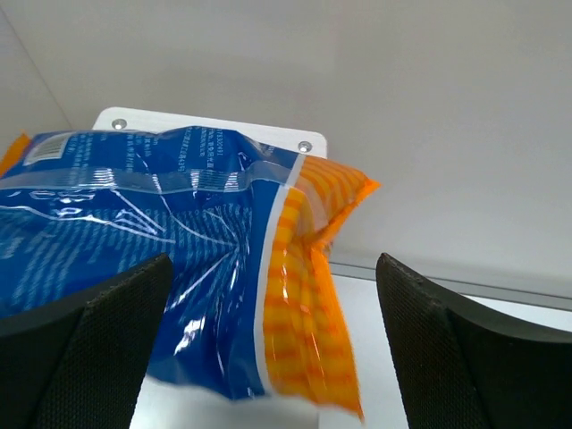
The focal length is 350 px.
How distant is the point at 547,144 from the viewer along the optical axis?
1.115 ft

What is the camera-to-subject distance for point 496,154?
36.0 centimetres

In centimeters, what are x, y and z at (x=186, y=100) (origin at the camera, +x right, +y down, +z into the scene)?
(-10.1, -11.9, 35.5)

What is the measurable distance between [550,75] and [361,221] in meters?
0.279

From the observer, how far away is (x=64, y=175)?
19.4cm

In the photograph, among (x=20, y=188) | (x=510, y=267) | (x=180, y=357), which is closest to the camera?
(x=180, y=357)

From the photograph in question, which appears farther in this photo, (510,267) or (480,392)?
(510,267)

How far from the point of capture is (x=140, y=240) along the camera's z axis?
0.602ft

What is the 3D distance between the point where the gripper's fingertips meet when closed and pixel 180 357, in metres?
0.069

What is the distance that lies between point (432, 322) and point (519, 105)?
303 millimetres

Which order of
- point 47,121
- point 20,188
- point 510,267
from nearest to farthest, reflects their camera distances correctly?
point 20,188
point 47,121
point 510,267

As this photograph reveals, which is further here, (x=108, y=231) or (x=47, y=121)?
(x=47, y=121)

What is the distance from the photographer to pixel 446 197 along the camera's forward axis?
1.423 feet

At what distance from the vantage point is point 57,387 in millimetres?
75

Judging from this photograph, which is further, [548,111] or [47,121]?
[47,121]

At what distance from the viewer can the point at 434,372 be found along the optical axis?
88 mm

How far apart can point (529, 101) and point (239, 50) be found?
0.837 ft

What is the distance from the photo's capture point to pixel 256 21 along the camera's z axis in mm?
274

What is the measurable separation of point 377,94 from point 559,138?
18.2cm

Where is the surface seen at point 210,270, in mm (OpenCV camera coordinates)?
(-38, 26, 177)

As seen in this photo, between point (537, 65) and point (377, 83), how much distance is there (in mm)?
122

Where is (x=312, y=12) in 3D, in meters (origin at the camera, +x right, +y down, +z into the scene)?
(0.020, -0.154, 0.263)

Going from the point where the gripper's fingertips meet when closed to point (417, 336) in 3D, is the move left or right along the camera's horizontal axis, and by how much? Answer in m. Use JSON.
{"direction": "right", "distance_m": 0.044}

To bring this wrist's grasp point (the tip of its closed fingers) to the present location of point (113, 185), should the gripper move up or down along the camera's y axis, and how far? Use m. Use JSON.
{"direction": "up", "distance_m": 0.035}

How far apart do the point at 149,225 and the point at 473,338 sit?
16.3 cm

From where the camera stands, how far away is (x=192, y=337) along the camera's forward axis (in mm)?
166

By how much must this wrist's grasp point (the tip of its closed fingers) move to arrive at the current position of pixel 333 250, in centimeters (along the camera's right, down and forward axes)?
(8.8, 4.0, 45.3)
